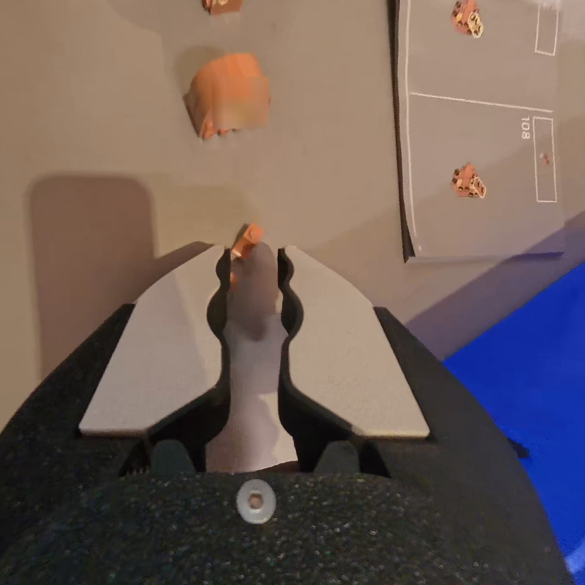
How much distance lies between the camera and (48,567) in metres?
0.04

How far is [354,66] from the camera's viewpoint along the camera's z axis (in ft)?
0.59

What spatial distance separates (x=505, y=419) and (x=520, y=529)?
94mm

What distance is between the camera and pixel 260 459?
16.7 centimetres

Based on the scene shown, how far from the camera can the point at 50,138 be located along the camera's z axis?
0.409 ft

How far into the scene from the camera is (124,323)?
0.272 feet

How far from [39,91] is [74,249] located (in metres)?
0.07

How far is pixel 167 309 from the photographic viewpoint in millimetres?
89

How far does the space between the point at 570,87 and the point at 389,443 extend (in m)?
0.30

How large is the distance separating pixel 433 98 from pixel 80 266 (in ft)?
0.69

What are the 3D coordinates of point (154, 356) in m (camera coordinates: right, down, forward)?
(-0.033, 0.015, 0.076)

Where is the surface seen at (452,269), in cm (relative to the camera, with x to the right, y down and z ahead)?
(9.3, -1.5, 20.9)

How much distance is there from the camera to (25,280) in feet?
0.41

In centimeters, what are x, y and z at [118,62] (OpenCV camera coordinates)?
(-7.9, -10.4, 13.3)

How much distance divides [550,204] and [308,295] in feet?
0.72

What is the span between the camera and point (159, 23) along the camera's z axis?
139mm

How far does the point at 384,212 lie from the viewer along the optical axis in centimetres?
19.0
